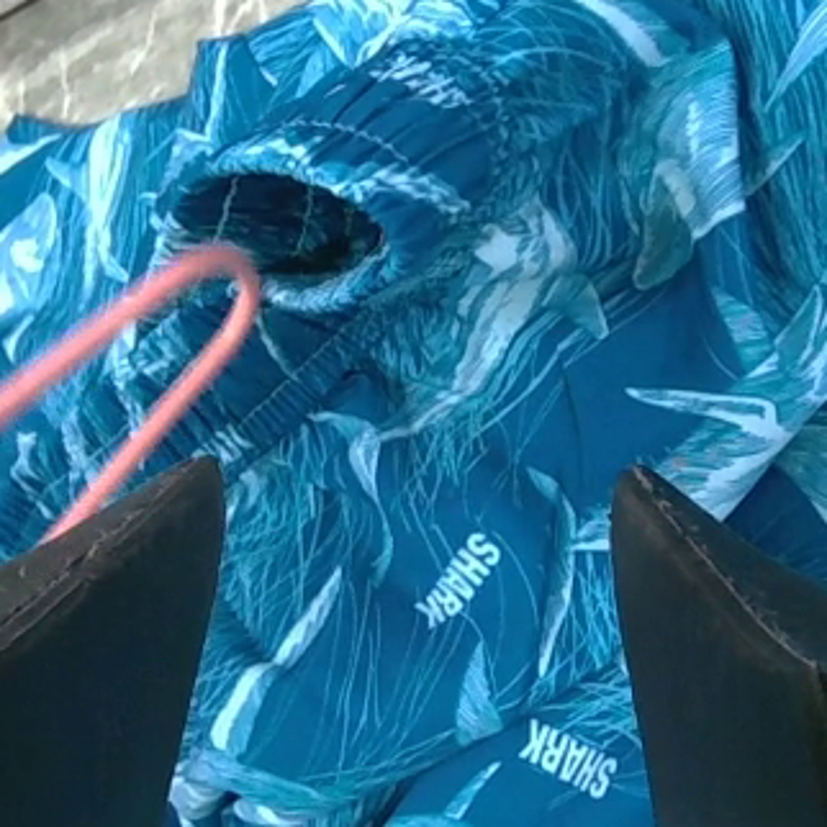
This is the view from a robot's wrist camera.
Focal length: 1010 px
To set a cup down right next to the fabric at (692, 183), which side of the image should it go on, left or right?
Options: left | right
right
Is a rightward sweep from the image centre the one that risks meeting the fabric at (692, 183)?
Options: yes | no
yes
